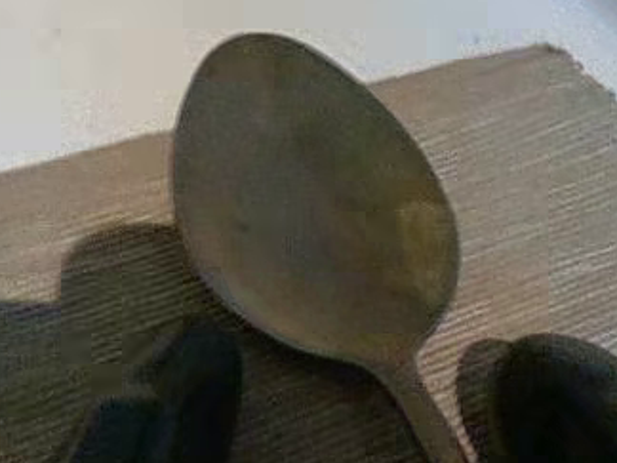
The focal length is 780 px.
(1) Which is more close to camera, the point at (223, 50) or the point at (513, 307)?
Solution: the point at (513, 307)
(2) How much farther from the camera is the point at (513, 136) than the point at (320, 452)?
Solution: 4.1cm
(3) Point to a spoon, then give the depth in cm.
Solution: (315, 218), 12.4cm
